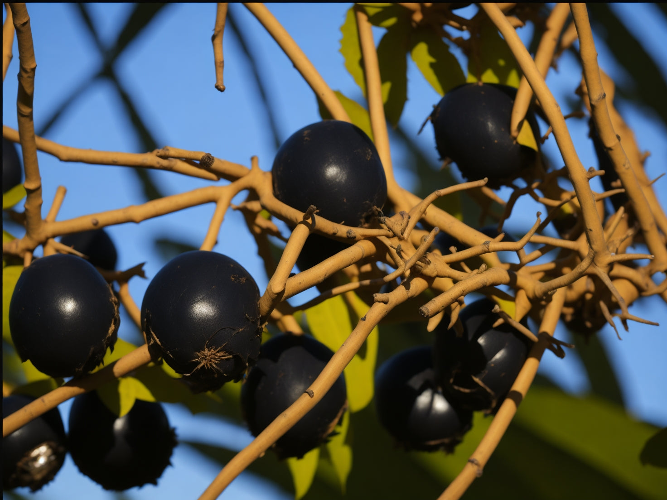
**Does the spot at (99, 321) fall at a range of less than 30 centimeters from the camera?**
yes

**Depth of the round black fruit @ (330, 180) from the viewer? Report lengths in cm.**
Looks like 11.6 centimeters.

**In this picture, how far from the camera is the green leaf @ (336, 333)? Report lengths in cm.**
It's roughly 14.1 centimeters from the lens.

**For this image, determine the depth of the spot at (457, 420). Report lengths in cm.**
Approximately 13.7 centimeters.

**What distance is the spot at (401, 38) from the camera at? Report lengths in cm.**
Its depth is about 14.3 centimeters.

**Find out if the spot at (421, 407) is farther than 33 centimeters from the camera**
no

